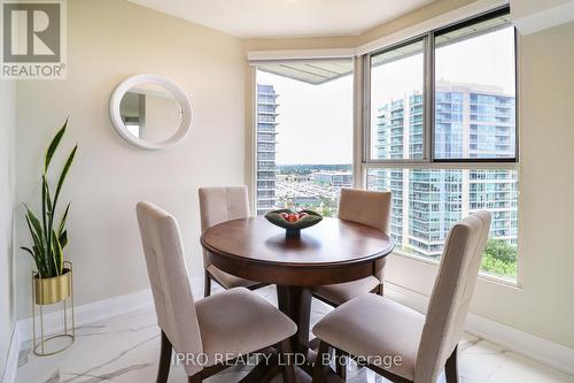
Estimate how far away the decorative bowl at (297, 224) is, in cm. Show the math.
Endpoints: (264, 217), (322, 218)
Physical span ≈ 34.1 cm
Apparent span = √((322 - 264)² + (218 - 217)²) = 58 px
Focal length ≈ 300 px
Distance = focal length × physical span / apparent span = 300 × 34.1 / 58 = 176.4 cm
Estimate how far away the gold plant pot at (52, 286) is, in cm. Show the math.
Endpoints: (34, 287), (71, 287)
Physical span ≈ 23.5 cm
Apparent span = 71 - 34 = 37 px
Distance = focal length × physical span / apparent span = 300 × 23.5 / 37 = 190.5 cm
